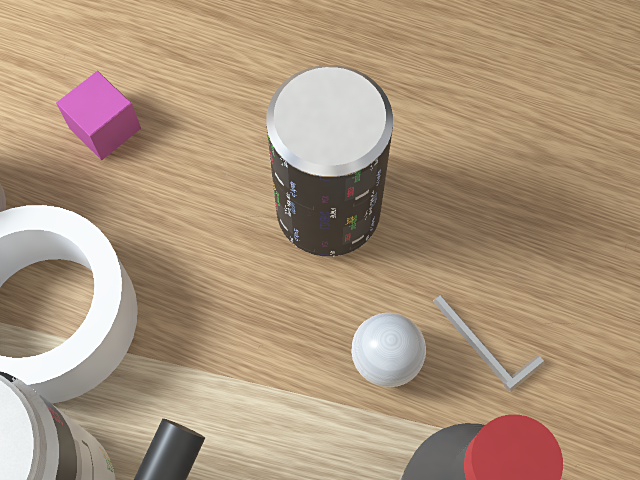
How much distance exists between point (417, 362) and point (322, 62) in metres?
0.23

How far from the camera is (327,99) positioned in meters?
0.48

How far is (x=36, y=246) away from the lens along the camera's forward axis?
55.6cm

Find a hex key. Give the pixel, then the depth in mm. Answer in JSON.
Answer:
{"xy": [485, 352], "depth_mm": 550}

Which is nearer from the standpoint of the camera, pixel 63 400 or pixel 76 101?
pixel 63 400

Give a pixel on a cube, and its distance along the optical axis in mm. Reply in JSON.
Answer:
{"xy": [99, 115], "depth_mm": 579}

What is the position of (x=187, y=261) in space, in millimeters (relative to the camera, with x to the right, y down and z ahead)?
(-83, 13, 578)

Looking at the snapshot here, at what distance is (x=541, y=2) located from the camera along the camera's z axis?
25.61 inches

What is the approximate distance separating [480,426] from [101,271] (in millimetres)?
240

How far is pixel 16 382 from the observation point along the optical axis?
0.42 meters

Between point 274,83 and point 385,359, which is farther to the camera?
point 274,83

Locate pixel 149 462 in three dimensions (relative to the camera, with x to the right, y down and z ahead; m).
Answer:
(-0.076, 0.099, 0.412)

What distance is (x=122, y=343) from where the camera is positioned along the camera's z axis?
54.1cm

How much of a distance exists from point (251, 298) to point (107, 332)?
97 mm

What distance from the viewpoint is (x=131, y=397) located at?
21.45 inches

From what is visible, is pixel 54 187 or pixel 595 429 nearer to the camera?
pixel 595 429

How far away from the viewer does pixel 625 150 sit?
60.7 cm

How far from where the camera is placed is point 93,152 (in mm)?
607

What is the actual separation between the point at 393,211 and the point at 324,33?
0.14m
